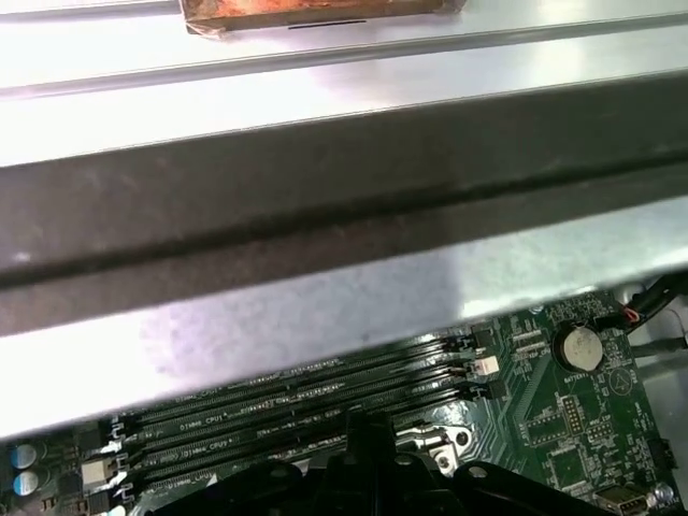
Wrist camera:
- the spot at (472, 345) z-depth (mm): 177
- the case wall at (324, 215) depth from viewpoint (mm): 33
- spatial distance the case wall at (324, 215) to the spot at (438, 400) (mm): 166
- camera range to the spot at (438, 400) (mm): 181
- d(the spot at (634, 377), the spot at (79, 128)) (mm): 289
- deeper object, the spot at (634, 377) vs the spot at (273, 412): spot at (634, 377)
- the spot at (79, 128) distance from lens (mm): 197
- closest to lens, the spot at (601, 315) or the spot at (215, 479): spot at (215, 479)
